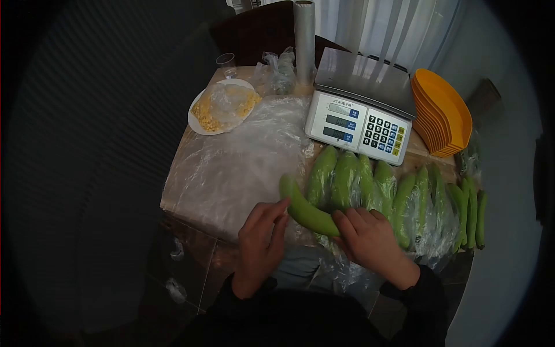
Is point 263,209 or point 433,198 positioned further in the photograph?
point 433,198

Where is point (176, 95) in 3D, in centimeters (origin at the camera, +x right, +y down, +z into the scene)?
(-75.9, -63.2, 108.1)

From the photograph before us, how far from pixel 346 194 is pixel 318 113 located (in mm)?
211

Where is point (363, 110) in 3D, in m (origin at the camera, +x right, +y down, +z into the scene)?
(0.218, -0.174, 0.385)

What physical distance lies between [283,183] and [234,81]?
17.18 inches

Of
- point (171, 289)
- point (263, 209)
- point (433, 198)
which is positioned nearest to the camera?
point (263, 209)

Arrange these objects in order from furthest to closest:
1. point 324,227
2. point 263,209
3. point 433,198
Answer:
1. point 433,198
2. point 324,227
3. point 263,209

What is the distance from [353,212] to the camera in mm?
291

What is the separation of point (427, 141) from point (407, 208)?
0.261 m

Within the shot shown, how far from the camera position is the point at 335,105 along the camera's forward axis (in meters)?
0.402

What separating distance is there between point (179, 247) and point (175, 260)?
151 mm

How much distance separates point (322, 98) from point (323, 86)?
32 mm

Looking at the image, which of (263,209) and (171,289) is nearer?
(263,209)

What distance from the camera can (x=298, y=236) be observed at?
400 mm

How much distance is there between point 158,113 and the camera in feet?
3.231

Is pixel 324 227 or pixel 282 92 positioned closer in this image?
pixel 324 227

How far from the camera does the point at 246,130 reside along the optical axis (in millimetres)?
499

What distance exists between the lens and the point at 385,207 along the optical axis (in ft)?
1.153

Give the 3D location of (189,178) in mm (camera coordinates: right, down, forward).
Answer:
(-254, -3, 475)

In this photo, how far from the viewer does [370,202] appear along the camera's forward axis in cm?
35.4

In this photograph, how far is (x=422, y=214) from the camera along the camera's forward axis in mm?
337

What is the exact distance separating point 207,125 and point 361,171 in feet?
1.475

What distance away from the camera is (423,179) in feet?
1.183
